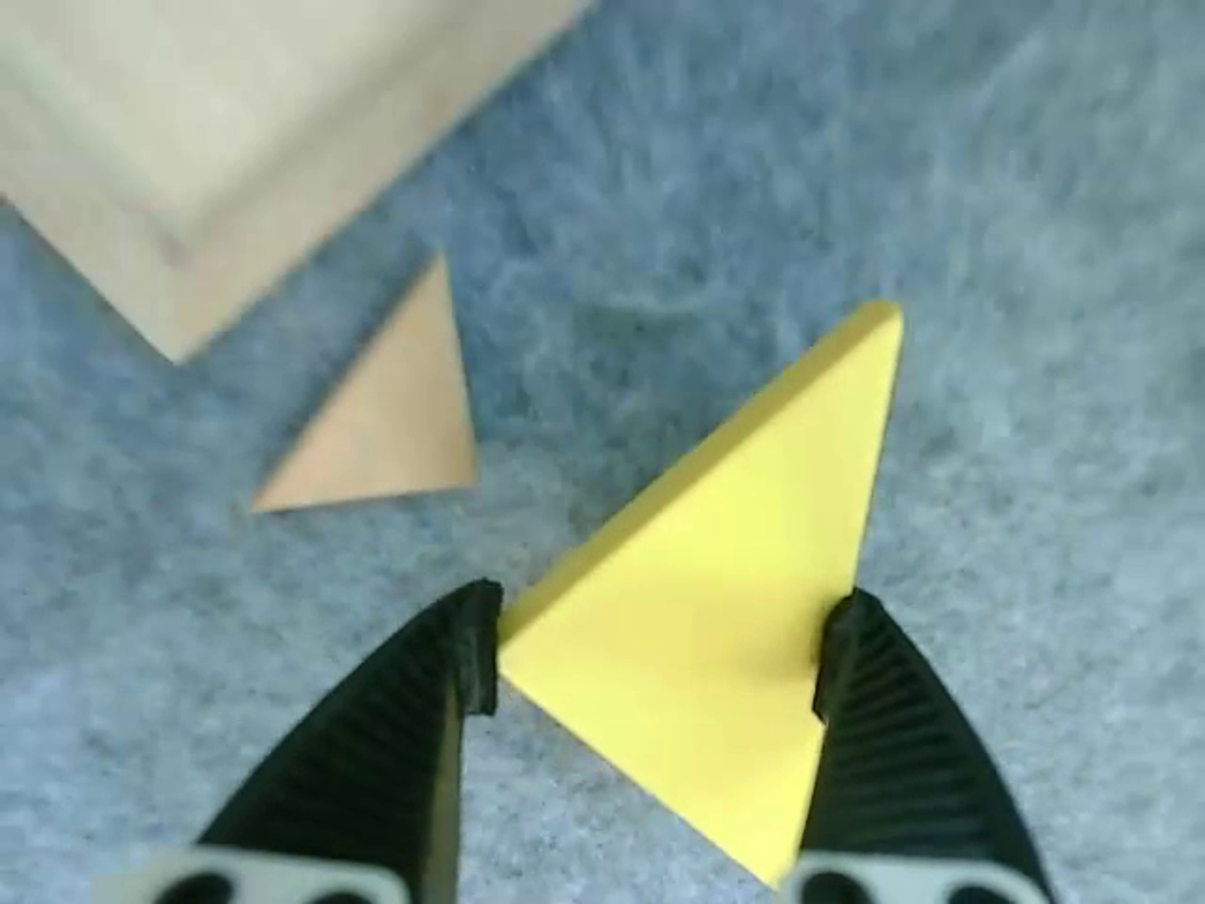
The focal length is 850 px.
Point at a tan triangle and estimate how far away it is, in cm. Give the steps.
Position in the image: (379, 424)
Endpoints: (344, 380), (475, 477)
Size in pixels = sqrt((475 - 344)^2 + (477 - 380)^2) = 163 px
Real size ≈ 2.4 cm
Depth = focal length * real size / size in pixels = 850 * 2.4 / 163 = 12.5 cm
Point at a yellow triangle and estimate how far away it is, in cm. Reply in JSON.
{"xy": [725, 603], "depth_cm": 11.7}
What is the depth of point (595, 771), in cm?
16.3
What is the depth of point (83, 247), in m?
0.112
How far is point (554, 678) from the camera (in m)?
0.116
